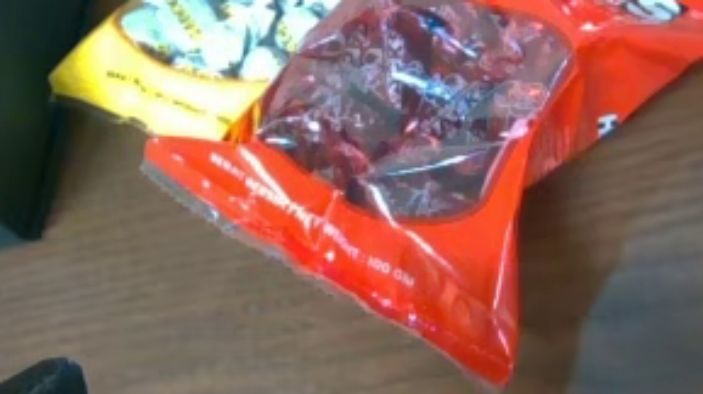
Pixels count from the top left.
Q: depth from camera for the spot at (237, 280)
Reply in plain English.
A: Relative to the camera, the spot at (237, 280) sits at a depth of 23.9 cm.
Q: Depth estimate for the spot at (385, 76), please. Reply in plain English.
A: As far as I can tell, the spot at (385, 76) is 20.8 cm from the camera.
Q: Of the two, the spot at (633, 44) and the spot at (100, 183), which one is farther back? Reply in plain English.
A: As for the spot at (633, 44) and the spot at (100, 183), the farther away is the spot at (100, 183).
